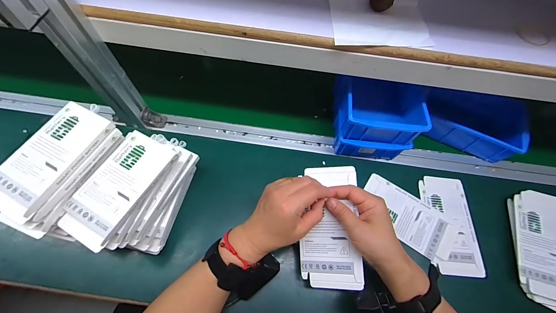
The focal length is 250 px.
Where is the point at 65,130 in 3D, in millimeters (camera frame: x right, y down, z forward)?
(-279, -34, 331)

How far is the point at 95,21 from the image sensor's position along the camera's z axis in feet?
1.151

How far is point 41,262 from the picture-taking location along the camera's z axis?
0.389 m

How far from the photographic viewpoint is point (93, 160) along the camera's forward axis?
1.093ft

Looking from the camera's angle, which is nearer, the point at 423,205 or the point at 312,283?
the point at 312,283

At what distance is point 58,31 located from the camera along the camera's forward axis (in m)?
0.314

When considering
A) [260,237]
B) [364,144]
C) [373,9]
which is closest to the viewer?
[260,237]

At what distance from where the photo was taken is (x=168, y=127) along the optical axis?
516 mm

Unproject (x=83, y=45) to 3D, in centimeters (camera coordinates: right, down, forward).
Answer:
(-26.4, -15.0, 34.1)

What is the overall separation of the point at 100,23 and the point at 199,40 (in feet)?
0.446

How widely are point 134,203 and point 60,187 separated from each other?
0.087 m

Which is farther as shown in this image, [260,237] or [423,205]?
[423,205]

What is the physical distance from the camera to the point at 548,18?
41.7 centimetres

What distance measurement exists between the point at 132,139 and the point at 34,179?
114mm

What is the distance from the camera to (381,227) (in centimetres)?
32.4

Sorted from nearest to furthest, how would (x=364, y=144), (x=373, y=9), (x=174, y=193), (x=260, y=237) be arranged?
(x=260, y=237) → (x=373, y=9) → (x=174, y=193) → (x=364, y=144)

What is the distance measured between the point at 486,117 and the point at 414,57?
34.7 cm

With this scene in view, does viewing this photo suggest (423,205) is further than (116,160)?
Yes

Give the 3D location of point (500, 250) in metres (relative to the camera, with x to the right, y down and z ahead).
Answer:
(0.379, 0.161, 0.429)

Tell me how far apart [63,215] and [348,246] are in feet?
1.249

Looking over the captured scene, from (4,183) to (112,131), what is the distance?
0.127m

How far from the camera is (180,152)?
393 mm

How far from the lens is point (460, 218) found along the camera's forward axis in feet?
1.486
